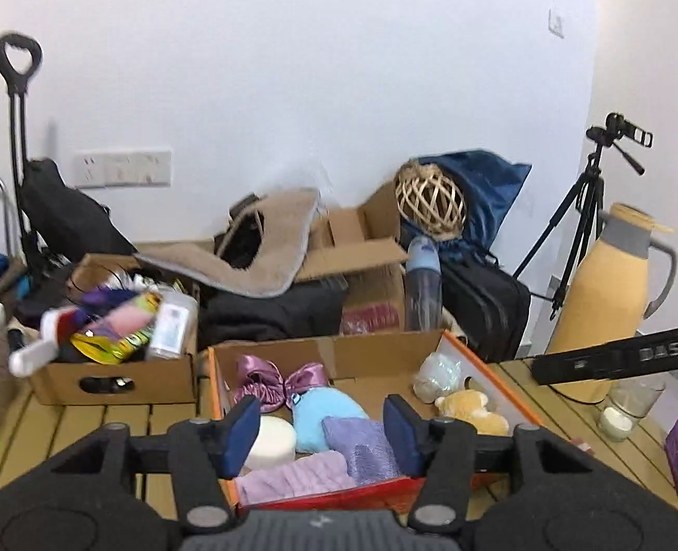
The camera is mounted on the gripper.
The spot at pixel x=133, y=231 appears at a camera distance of 894 mm.
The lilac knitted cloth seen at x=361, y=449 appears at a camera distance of 342 mm.
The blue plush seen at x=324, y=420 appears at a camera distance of 382 mm.
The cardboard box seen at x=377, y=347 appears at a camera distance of 514 mm.
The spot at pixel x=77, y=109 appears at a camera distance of 729 mm.
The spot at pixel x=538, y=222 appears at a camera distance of 1272 mm.
